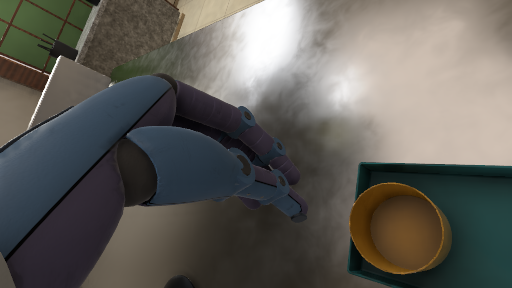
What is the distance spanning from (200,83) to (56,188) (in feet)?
3.323

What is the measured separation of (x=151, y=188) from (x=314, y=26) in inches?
28.76

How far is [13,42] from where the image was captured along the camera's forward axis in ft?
10.060

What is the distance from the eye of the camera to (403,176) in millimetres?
451

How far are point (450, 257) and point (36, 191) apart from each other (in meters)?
0.478

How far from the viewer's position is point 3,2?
9.819 ft

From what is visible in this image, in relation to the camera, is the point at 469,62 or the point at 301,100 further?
the point at 301,100

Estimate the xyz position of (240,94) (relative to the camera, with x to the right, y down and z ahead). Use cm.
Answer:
(-4.8, -15.5, 83.6)

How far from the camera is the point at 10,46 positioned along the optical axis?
120.08 inches

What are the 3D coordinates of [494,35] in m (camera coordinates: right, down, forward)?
(0.383, -0.174, 0.430)

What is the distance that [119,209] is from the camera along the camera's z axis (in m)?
0.075

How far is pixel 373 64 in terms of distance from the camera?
559mm

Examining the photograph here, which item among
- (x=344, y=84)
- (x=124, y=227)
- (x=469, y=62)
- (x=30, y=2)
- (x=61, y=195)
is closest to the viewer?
(x=61, y=195)

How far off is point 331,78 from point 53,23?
4.030m

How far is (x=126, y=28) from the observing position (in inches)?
131.77

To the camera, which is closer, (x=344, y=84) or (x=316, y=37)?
(x=344, y=84)

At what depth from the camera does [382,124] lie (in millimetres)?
507

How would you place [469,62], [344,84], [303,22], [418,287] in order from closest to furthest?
1. [418,287]
2. [469,62]
3. [344,84]
4. [303,22]

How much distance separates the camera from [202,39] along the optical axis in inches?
44.88

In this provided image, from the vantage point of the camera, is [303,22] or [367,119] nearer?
[367,119]

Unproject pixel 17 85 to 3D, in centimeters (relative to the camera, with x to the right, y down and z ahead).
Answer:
(-262.7, -64.4, 295.1)

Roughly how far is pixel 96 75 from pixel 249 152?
2050mm
